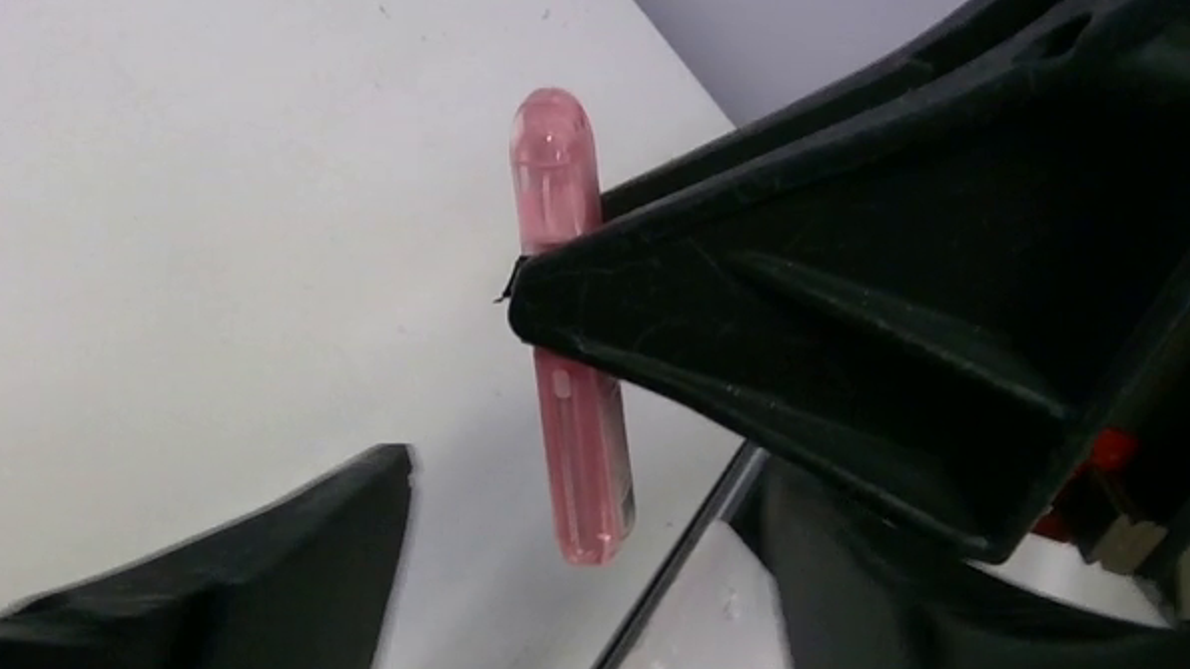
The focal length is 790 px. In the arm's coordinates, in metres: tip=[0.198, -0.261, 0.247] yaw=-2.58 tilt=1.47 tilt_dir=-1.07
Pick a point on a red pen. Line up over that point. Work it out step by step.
Red pen: at (550, 150)
Going straight down, the gripper lands at: (583, 470)
Gap right in the image ≈ -0.034 m
Gap up in the image ≈ 0.029 m
Image right, in the arm's axes = (cos(yaw), sin(yaw)) = (cos(-2.58), sin(-2.58)) = (-0.846, -0.533)
Image up, in the arm's axes = (-sin(yaw), cos(yaw)) = (0.533, -0.846)
Move = gap right × image right + gap up × image up = -0.034 × (-0.846, -0.533) + 0.029 × (0.533, -0.846) = (0.044, -0.006) m
New position = tip + move = (0.198, -0.261) + (0.044, -0.006) = (0.242, -0.267) m
Length of the move = √(0.044² + (-0.006)²) = 0.044 m
Lined up already (within 0.02 m)? 0.044 ≥ 0.02, so no
